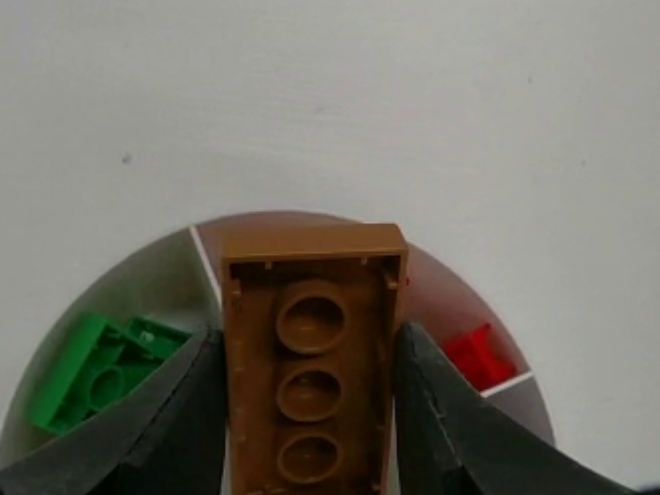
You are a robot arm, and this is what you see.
- Which one is deeper in the image, the surface at (485, 444) or the held lego near (308, 398)?
- The held lego near (308, 398)
- Give an estimate of the distance between the held lego near (308, 398) and the surface at (140, 208). Say it as you would aloud.
- Eighteen centimetres
- Find the distance between the surface at (140, 208) and the camera. Say it as you would aloud.
- Thirty-one centimetres
- At what distance from the camera does the surface at (511, 464) appear? Say it as you would aloud.
- Eight centimetres
- Depth of the surface at (38, 284) from the viewer? Say it as you would aloud.
- Thirty centimetres
- Camera-to-surface at (367, 394) range? Say it as you would aloud.
- Fifteen centimetres
- How far off is the surface at (367, 394) from the surface at (491, 262)? Say it as you would aloud.
- Nineteen centimetres
- Tell me if the surface at (373, 448) is nearer to the camera than 10 centimetres.
- No
